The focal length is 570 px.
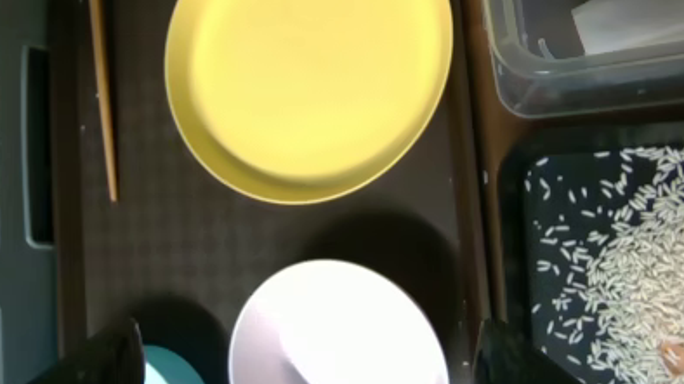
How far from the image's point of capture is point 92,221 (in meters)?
0.41

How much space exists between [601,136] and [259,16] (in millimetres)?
214

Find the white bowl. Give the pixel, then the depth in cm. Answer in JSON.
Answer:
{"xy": [342, 355], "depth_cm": 33.3}

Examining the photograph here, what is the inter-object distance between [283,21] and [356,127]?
3.36 inches

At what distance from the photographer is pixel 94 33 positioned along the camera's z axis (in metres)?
0.39

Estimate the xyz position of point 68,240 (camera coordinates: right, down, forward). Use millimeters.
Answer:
(-202, 36, 405)

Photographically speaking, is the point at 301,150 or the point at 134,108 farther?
the point at 134,108

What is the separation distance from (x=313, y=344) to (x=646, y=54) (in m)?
0.23

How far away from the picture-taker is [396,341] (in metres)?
0.32

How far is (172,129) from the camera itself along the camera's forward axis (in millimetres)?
383

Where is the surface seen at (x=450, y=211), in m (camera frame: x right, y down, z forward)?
(0.060, 0.010, 0.321)

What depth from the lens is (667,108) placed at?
28.4cm

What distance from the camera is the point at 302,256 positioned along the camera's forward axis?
0.35 meters

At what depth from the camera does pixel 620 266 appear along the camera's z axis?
293mm

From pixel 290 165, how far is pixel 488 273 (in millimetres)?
132

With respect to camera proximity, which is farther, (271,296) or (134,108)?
(134,108)

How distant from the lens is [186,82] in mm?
368

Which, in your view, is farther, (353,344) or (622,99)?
(353,344)
